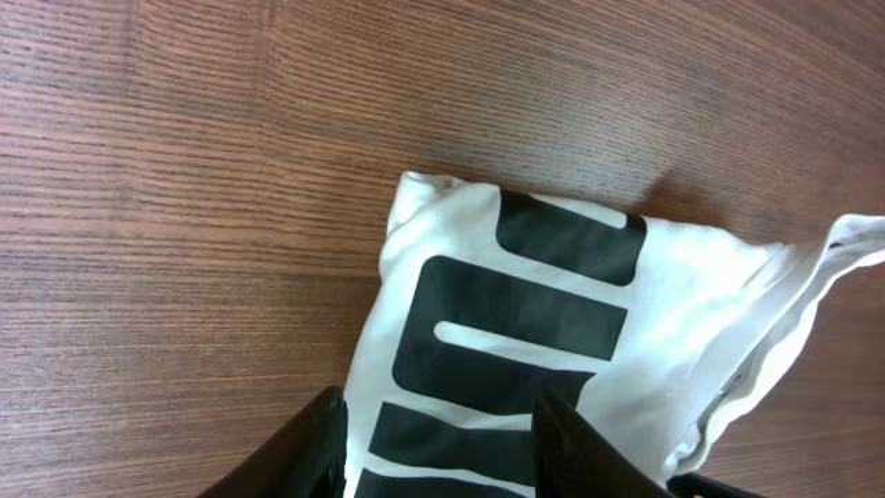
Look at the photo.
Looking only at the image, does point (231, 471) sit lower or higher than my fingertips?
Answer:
In the image, point (231, 471) appears lower than the fingertips.
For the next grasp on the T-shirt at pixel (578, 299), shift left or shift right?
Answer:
To grasp the T-shirt, the jaws have to slide right.
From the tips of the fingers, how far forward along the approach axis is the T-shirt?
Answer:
The along-axis distance from the fingertips to the T-shirt works out to 74 mm.
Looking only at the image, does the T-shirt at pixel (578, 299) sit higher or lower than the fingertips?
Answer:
The T-shirt at pixel (578, 299) is higher in the image.
